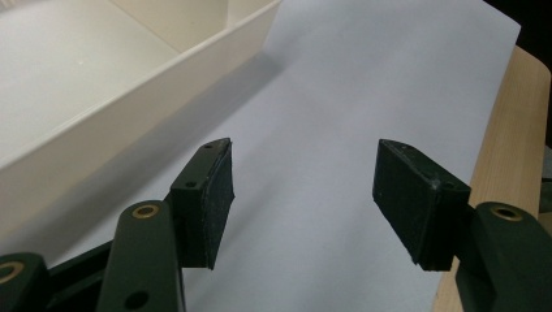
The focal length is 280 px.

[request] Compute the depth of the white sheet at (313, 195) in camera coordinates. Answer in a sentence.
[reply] That's 6.7 in.
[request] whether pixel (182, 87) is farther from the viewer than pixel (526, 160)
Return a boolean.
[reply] false
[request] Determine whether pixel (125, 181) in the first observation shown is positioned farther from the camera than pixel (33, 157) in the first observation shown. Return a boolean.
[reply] true
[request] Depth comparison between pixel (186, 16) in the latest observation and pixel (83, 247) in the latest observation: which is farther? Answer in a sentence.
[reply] That would be pixel (186, 16) in the latest observation.
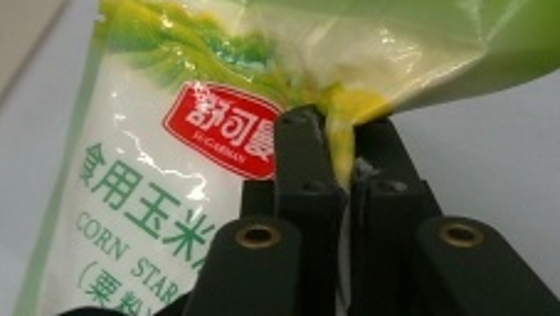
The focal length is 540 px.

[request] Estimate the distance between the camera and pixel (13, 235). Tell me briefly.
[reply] Maybe 9.1 in.
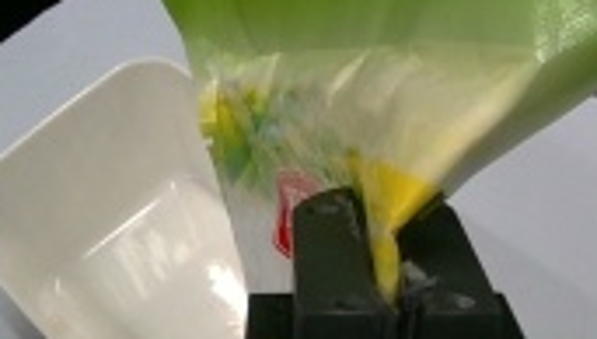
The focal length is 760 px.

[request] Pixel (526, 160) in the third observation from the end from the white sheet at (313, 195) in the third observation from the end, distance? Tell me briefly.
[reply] 9.7 in or so.
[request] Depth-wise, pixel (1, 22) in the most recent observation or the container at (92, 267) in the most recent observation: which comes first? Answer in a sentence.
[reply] The container at (92, 267) in the most recent observation is closest.
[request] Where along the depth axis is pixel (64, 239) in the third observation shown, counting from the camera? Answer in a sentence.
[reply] I'd estimate 17.3 in.
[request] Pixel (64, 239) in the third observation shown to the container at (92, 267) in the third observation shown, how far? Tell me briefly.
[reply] 1.0 in or so.
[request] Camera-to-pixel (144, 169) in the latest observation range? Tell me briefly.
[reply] 18.1 in.
